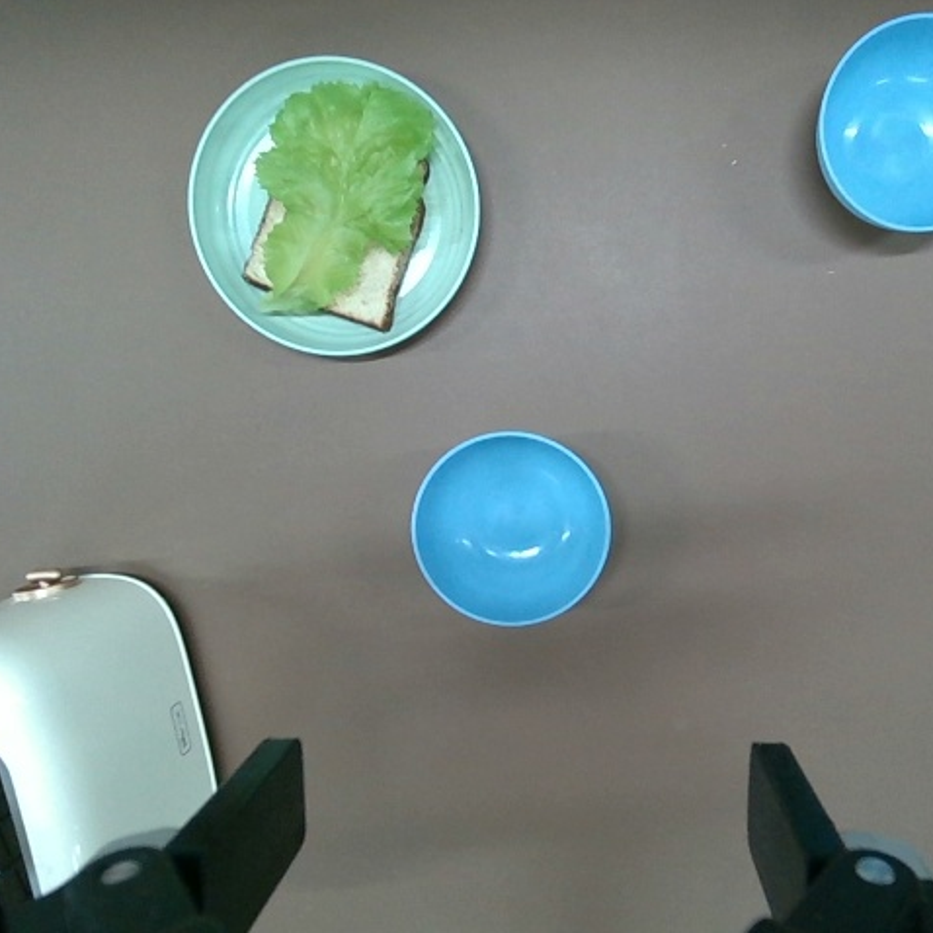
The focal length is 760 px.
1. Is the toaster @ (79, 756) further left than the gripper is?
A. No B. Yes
B
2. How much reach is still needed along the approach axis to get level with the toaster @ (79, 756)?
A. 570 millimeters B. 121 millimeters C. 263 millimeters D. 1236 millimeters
C
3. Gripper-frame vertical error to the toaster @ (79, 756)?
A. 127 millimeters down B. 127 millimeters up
A
